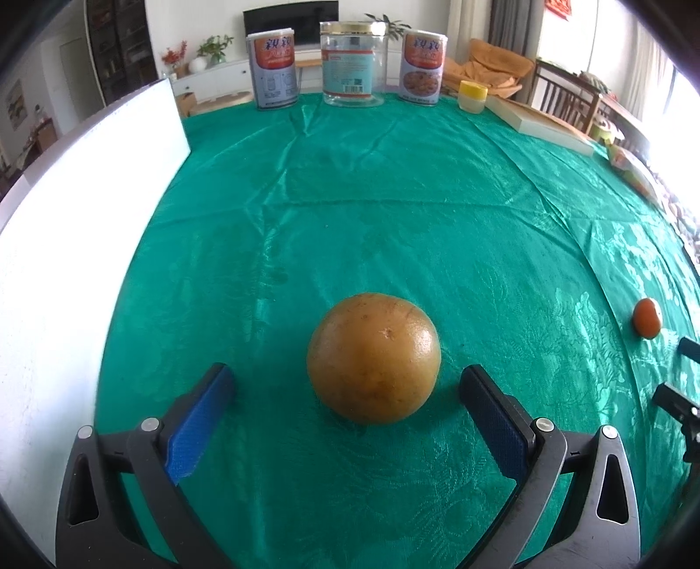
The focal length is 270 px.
Q1. Quick check: width of the large brown-yellow round fruit? Round it.
A1. 4 centimeters

Q2. Compare the large brown-yellow round fruit with the green tablecloth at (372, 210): which one is closer to the camera?
A2. The large brown-yellow round fruit

